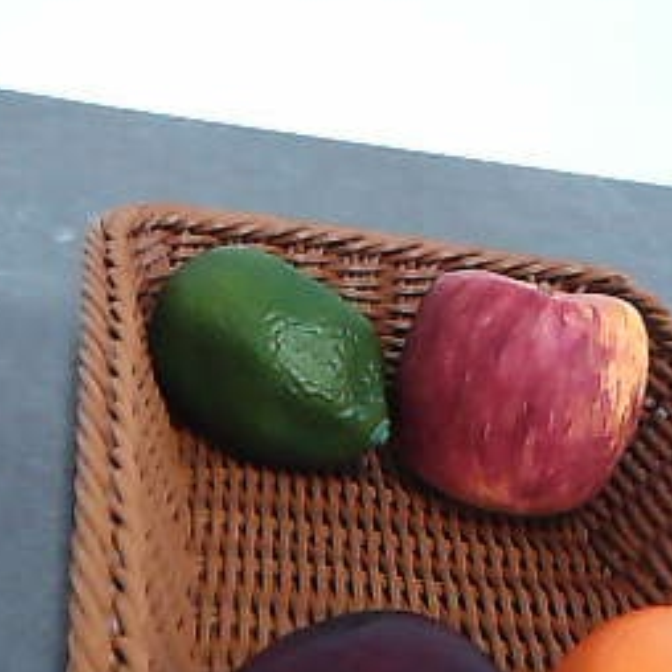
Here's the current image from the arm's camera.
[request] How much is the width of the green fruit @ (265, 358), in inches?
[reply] Something like 2.3 inches.
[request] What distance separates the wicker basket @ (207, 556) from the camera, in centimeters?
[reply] The wicker basket @ (207, 556) sits about 33.3 centimeters away.
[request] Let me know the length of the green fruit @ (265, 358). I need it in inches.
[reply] Around 3.2 inches, longest side.
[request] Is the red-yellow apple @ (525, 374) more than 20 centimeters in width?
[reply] no
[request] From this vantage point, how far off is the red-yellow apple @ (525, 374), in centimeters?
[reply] Somewhere near 33.4 centimeters.
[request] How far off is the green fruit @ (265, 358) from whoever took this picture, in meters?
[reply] It's about 0.350 meters away.
